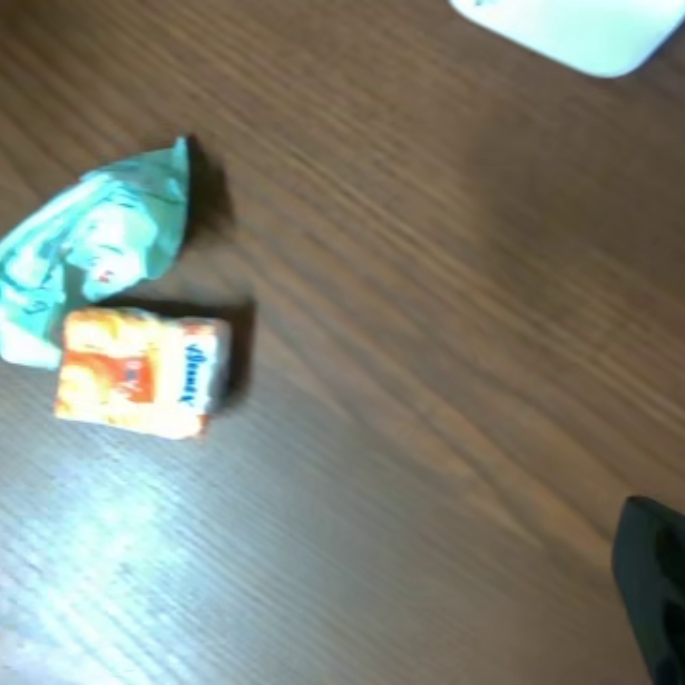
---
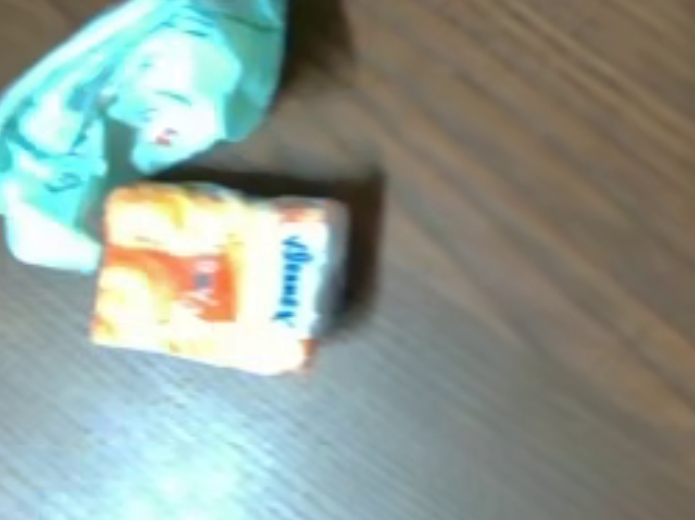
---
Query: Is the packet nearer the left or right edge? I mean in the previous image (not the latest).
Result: left
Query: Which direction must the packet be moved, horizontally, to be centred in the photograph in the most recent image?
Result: right
